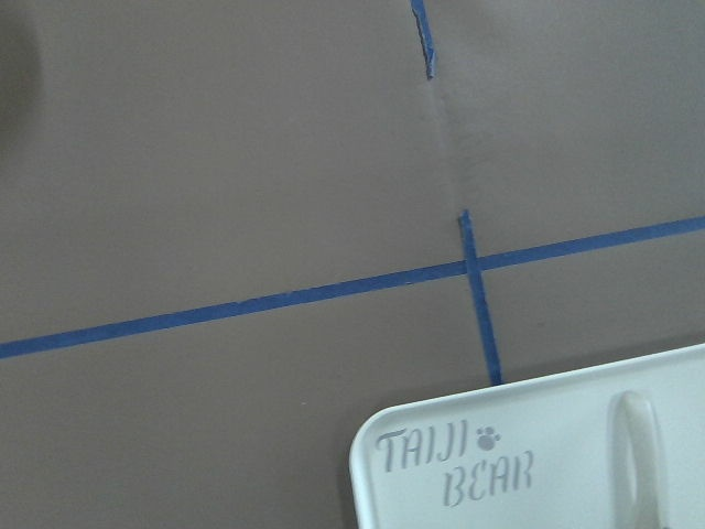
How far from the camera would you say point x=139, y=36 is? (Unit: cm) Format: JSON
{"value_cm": 37.4}

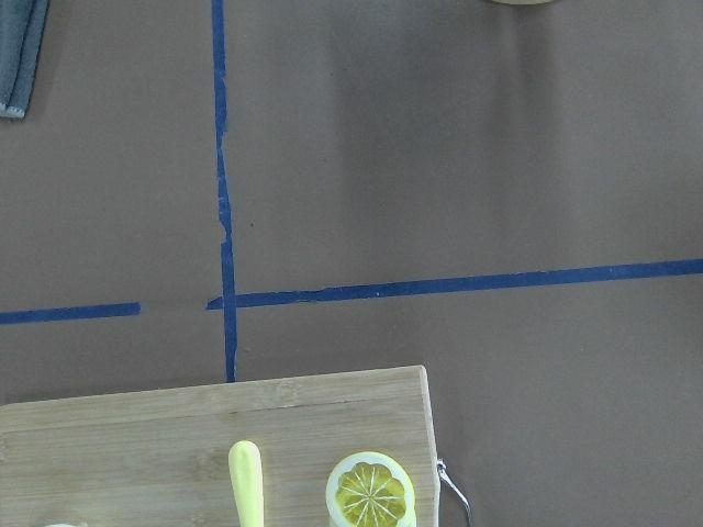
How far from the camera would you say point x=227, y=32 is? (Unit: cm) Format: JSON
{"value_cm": 40.4}

